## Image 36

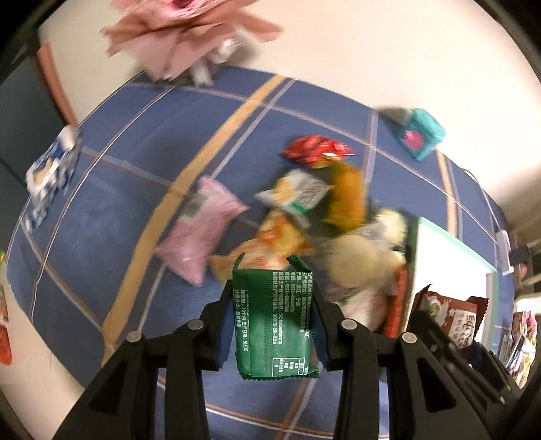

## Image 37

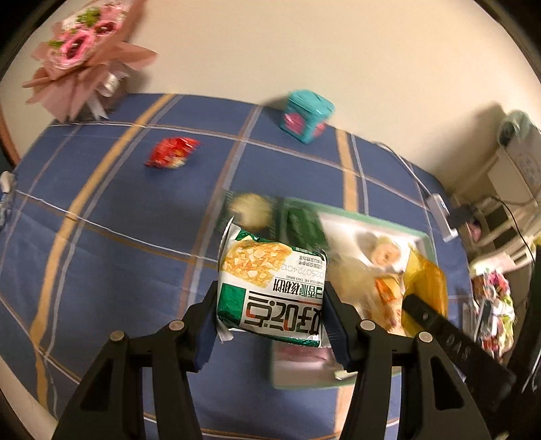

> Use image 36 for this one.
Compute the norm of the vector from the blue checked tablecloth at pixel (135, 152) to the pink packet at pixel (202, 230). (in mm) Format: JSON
{"result_mm": 219}
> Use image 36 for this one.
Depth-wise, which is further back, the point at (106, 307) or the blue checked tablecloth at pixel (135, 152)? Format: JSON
{"result": "blue checked tablecloth at pixel (135, 152)"}
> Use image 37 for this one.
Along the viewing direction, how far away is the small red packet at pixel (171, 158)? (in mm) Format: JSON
{"result_mm": 266}
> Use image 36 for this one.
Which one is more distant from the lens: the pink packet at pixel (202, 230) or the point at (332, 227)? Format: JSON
{"result": "point at (332, 227)"}
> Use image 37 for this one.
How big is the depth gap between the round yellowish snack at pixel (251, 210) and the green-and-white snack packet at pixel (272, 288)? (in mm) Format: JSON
{"result_mm": 165}
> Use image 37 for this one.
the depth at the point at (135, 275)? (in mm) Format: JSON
{"result_mm": 210}
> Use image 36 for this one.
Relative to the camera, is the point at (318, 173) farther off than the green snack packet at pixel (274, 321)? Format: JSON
{"result": true}
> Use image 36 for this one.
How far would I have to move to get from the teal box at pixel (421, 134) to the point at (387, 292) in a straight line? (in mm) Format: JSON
{"result_mm": 308}
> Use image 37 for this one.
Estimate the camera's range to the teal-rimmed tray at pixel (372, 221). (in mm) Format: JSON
{"result_mm": 303}
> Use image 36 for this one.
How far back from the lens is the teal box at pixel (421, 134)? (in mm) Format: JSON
{"result_mm": 282}
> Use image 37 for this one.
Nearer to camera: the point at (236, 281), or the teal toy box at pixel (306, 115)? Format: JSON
{"result": "point at (236, 281)"}
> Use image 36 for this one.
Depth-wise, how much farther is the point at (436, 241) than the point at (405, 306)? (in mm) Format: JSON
{"result_mm": 54}
